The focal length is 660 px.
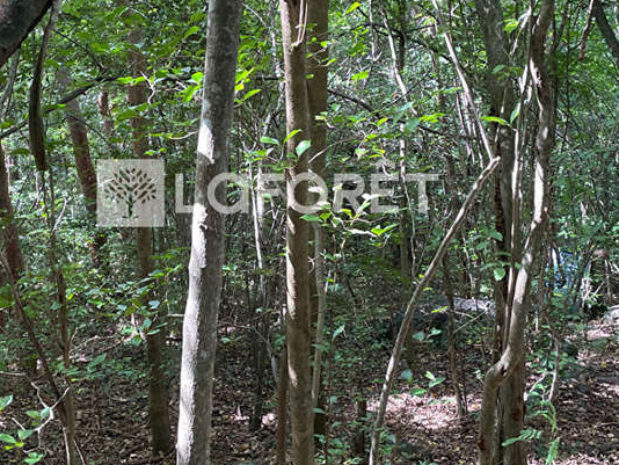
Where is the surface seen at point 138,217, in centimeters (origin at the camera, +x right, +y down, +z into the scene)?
(-141, -13, 530)

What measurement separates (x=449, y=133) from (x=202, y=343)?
3.45 m

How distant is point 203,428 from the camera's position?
1.62 meters

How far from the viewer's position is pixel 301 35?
6.84 feet

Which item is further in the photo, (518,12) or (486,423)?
(518,12)

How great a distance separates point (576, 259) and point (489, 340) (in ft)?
6.76

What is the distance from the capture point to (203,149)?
1564mm

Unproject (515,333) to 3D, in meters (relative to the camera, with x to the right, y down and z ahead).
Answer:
(0.84, 0.41, 2.79)

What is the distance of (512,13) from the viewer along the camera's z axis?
16.3 feet

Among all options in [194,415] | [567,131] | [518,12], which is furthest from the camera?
[567,131]

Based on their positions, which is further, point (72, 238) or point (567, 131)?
point (567, 131)

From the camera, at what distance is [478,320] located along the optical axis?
6.48 meters

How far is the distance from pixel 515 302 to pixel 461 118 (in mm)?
1986

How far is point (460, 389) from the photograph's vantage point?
6.01 metres

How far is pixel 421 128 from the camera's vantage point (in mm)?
4048

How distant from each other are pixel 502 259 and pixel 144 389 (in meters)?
3.97

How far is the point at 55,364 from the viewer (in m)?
4.24

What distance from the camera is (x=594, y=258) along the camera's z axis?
22.6 ft

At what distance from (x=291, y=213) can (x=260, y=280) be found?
11.0 feet

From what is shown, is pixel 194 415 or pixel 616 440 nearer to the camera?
pixel 194 415

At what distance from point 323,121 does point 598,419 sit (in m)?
5.00

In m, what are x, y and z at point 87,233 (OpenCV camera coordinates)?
(-1.77, 0.00, 5.14)

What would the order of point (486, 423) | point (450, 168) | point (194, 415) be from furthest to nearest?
point (450, 168)
point (486, 423)
point (194, 415)
